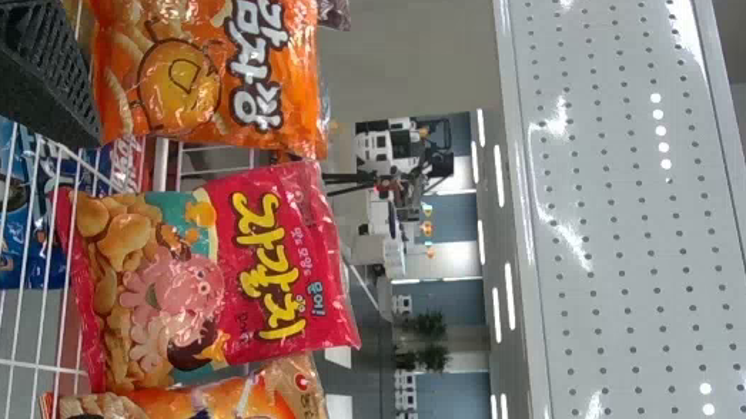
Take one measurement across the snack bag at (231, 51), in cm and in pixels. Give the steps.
True size: about 20.3 cm
Edges: (95, 41), (316, 58)
Size in the image = sqrt((316 - 95)^2 + (58 - 41)^2) = 222 px
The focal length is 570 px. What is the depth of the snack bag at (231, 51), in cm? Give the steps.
Distance = focal length * true size / size in the image = 570 * 20.3 / 222 = 52.1 cm
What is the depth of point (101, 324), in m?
0.434
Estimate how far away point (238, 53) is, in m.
0.492
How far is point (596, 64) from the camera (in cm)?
51.7
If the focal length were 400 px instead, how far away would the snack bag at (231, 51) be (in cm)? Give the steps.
Distance = focal length * true size / size in the image = 400 * 20.3 / 222 = 36.6 cm
